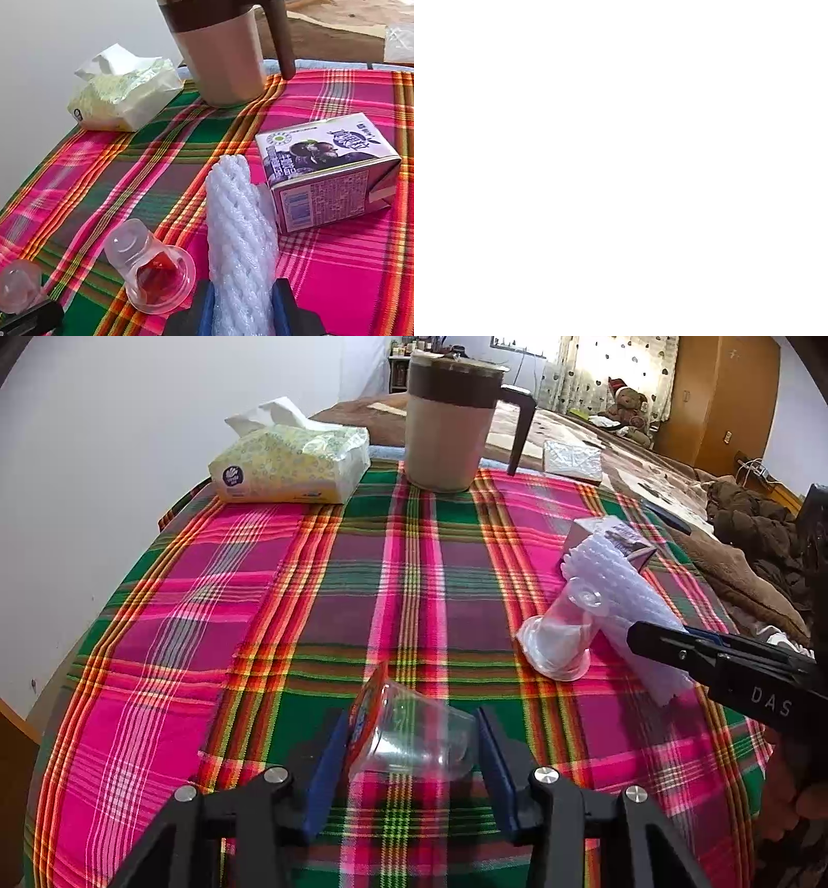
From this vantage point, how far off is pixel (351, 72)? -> approximately 10.3 inches
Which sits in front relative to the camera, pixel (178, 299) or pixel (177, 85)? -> pixel (178, 299)
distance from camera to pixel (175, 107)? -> approximately 13.0 inches
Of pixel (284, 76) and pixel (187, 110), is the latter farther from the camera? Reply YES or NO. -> YES
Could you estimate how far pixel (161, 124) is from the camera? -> approximately 12.1 inches
